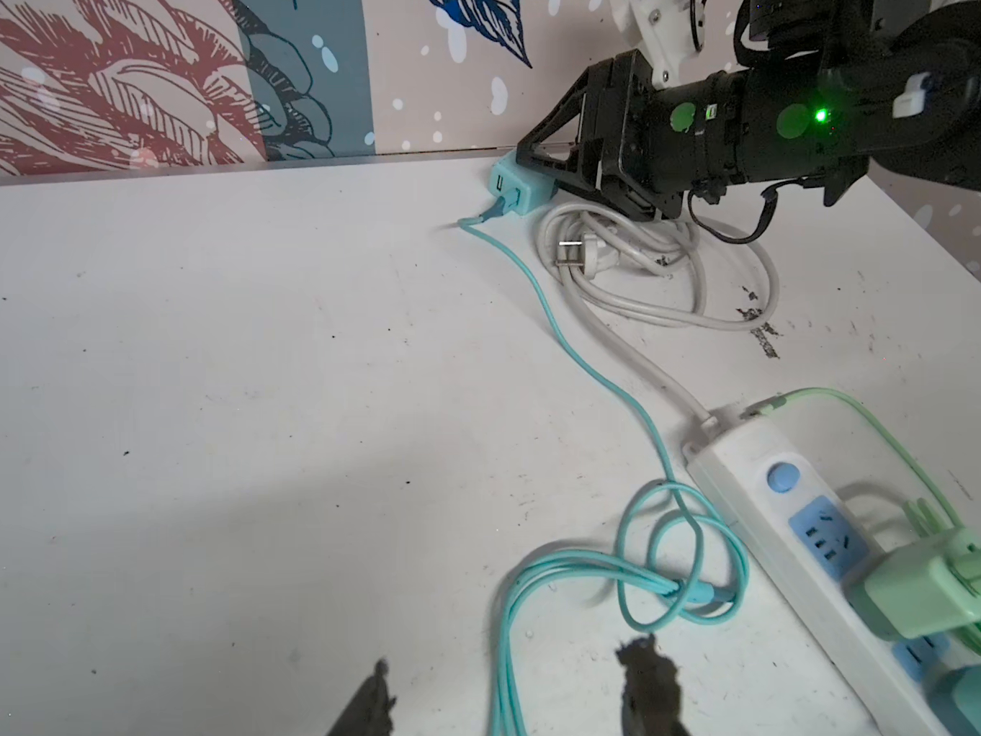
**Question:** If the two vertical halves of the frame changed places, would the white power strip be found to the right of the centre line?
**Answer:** no

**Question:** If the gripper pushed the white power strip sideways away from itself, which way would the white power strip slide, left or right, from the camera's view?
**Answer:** right

